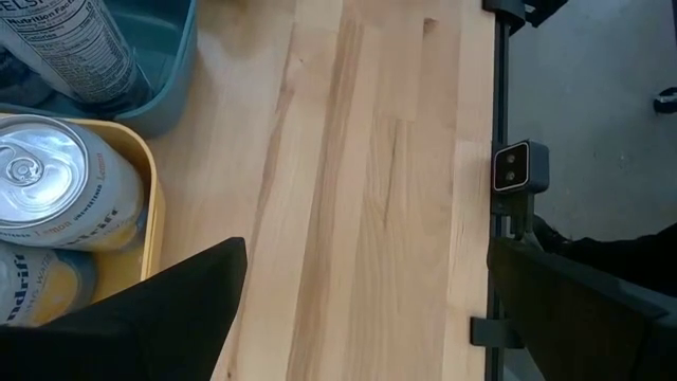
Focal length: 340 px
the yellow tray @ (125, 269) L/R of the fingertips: left
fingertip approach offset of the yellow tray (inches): 5.2
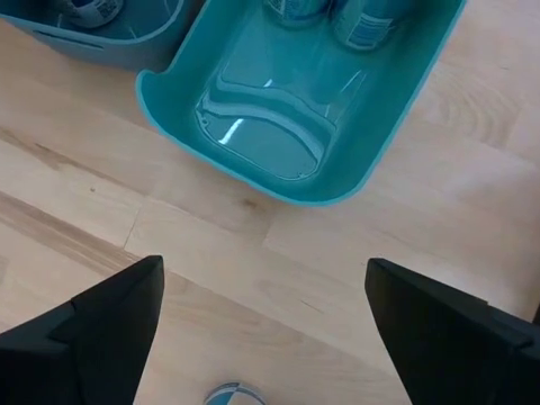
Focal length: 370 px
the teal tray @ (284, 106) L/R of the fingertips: right
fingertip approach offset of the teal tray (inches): 7.7
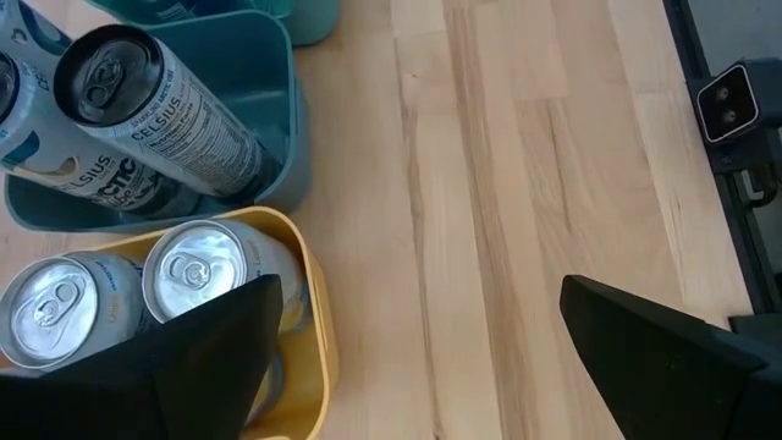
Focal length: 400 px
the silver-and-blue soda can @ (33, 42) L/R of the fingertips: left
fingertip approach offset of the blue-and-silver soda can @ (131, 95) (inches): 3.8
